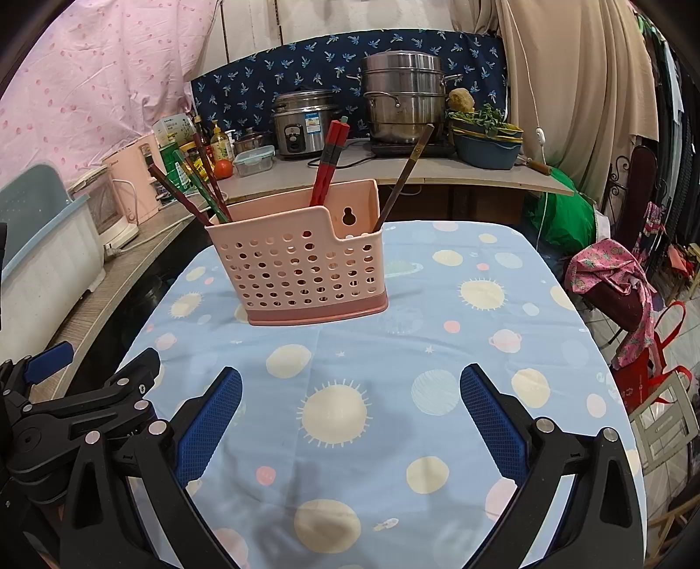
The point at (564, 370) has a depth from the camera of 0.224 m.
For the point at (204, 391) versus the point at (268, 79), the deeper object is the point at (268, 79).
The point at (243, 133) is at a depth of 1.066 m.
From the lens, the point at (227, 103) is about 0.950 m away.
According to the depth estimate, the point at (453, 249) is 0.418 m from the camera.
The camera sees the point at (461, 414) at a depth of 0.217 m.
